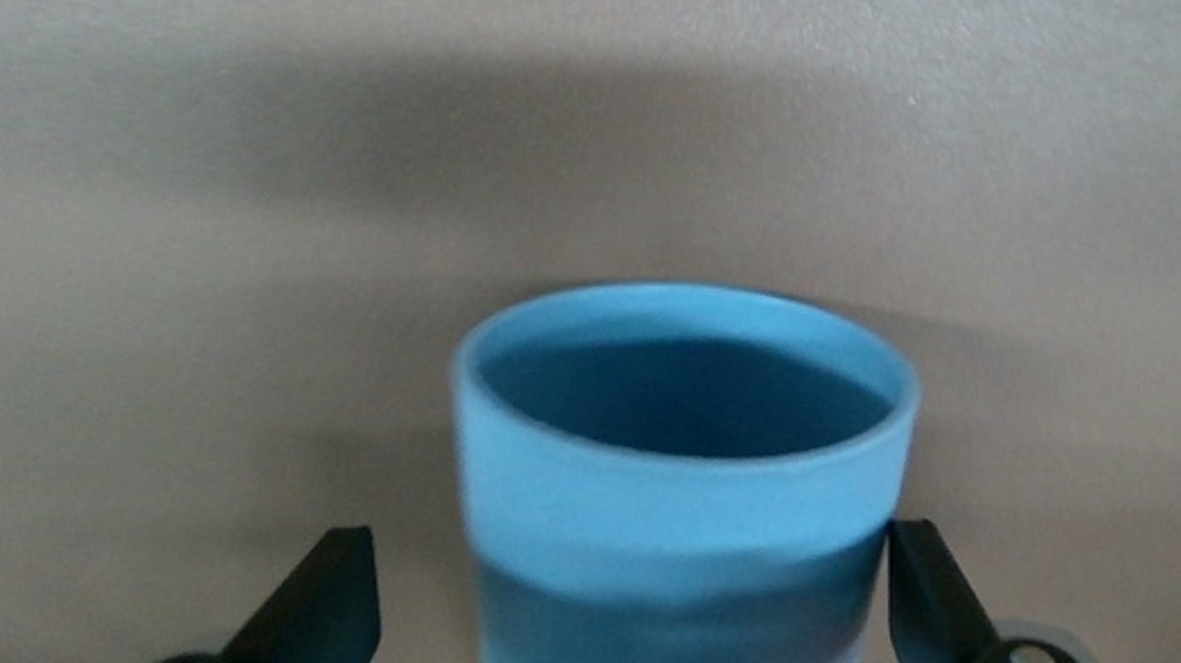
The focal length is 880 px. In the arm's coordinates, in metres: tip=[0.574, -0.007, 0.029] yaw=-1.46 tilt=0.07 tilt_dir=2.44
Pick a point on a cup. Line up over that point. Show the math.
Cup: at (677, 431)
Going straight down, the gripper lands at: (635, 551)
Offset right in the image ~ 0.007 m
Offset up in the image ~ 0.015 m
Image right, in the arm's axes = (cos(yaw), sin(yaw)) = (cos(-1.46), sin(-1.46)) = (0.111, -0.994)
Image up, in the arm's axes = (-sin(yaw), cos(yaw)) = (0.994, 0.111)
Move = offset right * image right + offset up * image up = 0.007 * (0.111, -0.994) + 0.015 * (0.994, 0.111) = (0.016, -0.005) m
New position = tip + move = (0.574, -0.007) + (0.016, -0.005) = (0.590, -0.012) m
Distance to move = sqrt(0.016**2 + (-0.005)**2) = 0.017 m
Already lined up (within 0.02 m)? 0.017 < 0.02, so yes
